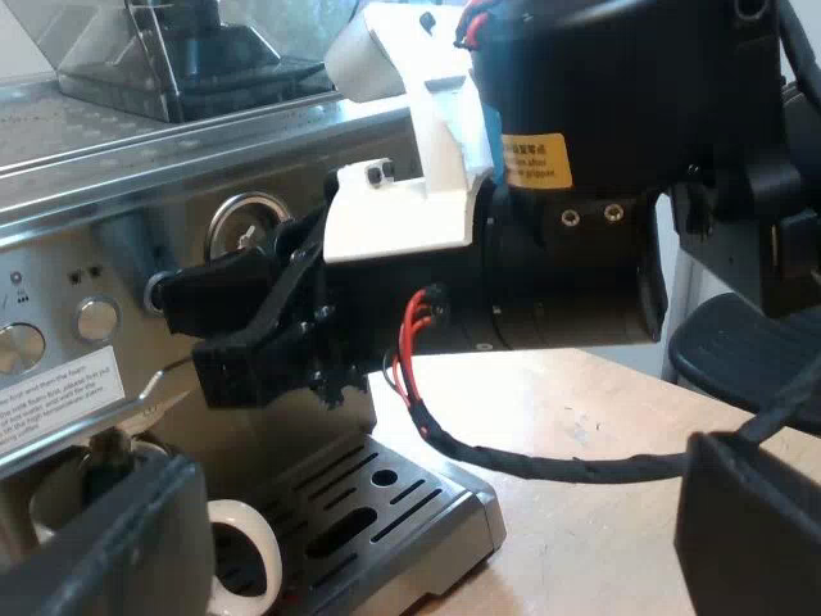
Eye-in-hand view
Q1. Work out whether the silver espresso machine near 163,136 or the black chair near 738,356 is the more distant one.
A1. The black chair.

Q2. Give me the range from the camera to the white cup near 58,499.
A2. Approx. 39.3 centimeters.

